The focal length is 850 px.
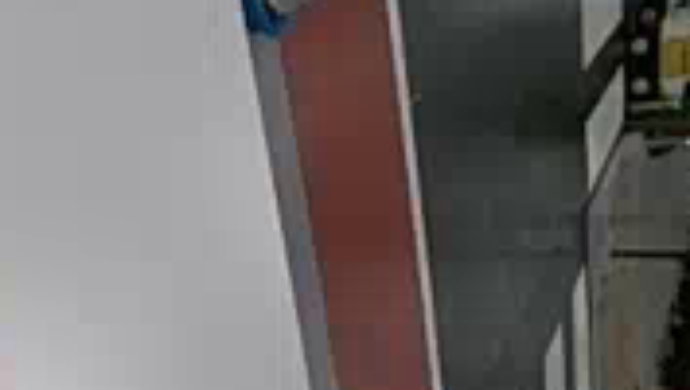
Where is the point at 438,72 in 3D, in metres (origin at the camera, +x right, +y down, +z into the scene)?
(0.358, -0.493, 3.702)

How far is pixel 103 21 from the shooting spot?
1.417 ft

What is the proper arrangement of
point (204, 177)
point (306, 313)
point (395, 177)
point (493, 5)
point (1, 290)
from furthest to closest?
point (493, 5) > point (395, 177) > point (306, 313) > point (204, 177) > point (1, 290)

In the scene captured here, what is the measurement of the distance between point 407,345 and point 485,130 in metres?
1.367

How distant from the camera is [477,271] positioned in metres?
4.224

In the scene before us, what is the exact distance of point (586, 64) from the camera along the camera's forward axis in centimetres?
672.3

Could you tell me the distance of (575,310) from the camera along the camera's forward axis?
6.392 m

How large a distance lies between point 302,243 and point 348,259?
35.6 centimetres

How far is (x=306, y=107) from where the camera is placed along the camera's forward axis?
8.399 ft

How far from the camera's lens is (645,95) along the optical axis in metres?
8.746

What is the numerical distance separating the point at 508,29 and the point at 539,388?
2.162 meters

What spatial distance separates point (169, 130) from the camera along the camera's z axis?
1.581ft

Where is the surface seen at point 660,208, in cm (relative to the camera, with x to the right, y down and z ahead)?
(303.8, 17.8, 924.4)

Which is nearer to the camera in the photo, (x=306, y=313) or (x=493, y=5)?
(x=306, y=313)

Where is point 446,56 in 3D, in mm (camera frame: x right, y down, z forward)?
(395, -565, 3776)

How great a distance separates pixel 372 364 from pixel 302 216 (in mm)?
761

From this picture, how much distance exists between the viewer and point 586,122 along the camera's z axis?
22.150 feet

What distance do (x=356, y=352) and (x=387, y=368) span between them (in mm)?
295

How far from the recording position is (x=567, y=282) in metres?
6.113

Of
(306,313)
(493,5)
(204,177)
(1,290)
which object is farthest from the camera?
(493,5)

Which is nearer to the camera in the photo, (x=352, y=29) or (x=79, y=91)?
(x=79, y=91)

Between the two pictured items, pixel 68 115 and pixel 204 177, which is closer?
pixel 68 115

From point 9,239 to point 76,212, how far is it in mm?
47
